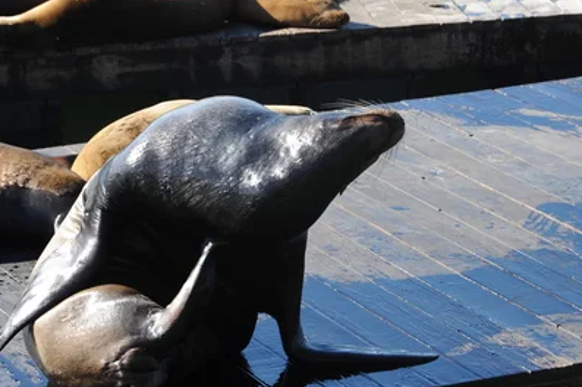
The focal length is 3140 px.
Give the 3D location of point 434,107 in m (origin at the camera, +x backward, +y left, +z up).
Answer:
(-13.05, -0.60, 0.36)

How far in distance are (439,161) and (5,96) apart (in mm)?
4320

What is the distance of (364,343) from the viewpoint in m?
8.17

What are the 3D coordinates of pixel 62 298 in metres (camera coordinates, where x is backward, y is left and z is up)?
(-7.45, 0.54, -0.25)

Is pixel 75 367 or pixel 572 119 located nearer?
pixel 75 367

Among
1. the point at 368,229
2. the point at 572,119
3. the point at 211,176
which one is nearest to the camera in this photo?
the point at 211,176

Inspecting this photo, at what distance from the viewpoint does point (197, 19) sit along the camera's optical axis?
51.6ft

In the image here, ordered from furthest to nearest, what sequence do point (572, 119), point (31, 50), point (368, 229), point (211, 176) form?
point (31, 50), point (572, 119), point (368, 229), point (211, 176)

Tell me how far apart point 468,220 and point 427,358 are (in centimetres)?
234

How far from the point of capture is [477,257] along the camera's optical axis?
949cm

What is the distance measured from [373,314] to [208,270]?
176 cm

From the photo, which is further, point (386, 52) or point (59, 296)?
point (386, 52)

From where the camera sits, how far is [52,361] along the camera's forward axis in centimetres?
753

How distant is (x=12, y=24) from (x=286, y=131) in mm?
8317

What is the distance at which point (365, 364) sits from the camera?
25.5 ft

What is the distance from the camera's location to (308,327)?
836cm

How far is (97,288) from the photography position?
7496 mm

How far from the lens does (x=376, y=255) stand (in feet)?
31.4

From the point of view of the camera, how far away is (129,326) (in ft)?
23.7

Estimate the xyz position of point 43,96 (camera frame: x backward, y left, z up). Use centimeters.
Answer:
(-1553, 123, 48)

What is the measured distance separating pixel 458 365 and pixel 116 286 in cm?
94

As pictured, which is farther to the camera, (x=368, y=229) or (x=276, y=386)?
(x=368, y=229)

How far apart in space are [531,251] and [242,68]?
6.30 m
